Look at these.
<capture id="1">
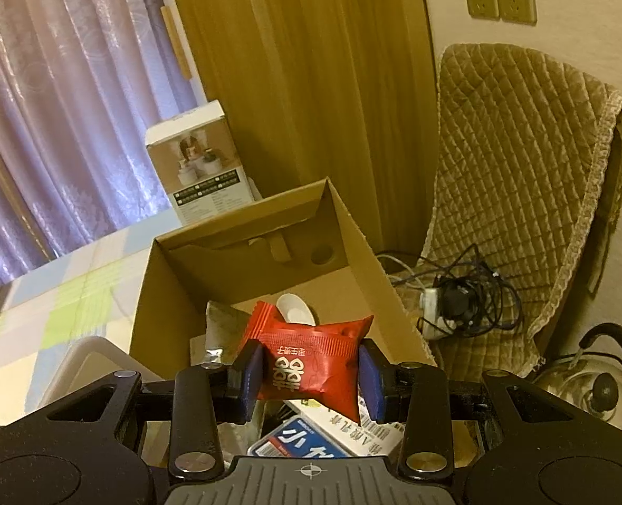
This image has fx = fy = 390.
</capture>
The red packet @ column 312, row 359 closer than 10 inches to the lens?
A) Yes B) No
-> A
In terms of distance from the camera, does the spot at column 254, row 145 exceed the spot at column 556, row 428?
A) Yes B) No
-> A
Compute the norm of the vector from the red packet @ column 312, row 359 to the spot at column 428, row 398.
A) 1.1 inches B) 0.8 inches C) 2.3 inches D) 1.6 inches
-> C
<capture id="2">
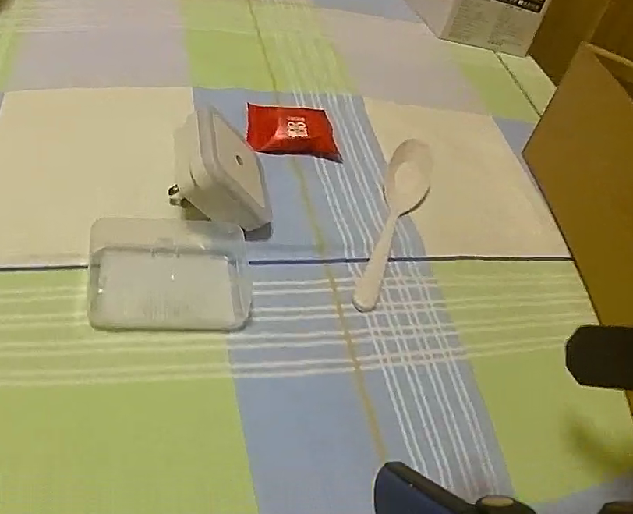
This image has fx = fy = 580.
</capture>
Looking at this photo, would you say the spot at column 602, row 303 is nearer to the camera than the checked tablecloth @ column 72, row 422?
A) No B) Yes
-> A
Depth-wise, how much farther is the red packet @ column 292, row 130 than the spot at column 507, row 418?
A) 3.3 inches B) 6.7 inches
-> A
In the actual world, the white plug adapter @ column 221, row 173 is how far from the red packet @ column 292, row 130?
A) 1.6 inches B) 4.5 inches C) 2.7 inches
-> B
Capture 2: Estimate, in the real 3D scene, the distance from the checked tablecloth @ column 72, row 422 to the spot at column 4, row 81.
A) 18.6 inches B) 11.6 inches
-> B
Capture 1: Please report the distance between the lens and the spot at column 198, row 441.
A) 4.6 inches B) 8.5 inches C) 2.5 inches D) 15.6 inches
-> C
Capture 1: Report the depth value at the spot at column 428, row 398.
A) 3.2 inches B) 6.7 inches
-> A
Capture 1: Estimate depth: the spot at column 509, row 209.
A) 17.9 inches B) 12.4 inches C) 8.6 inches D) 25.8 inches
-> D
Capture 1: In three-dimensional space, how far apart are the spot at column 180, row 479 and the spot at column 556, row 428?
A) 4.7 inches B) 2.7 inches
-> B
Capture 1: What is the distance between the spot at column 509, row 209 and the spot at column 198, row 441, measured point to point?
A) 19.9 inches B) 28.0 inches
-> B
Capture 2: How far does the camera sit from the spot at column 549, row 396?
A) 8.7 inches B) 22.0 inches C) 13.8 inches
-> C
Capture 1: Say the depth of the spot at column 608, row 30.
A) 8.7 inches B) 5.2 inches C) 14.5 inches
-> C
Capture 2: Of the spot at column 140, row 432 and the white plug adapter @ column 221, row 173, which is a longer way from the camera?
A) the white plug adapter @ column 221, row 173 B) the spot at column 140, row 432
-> A
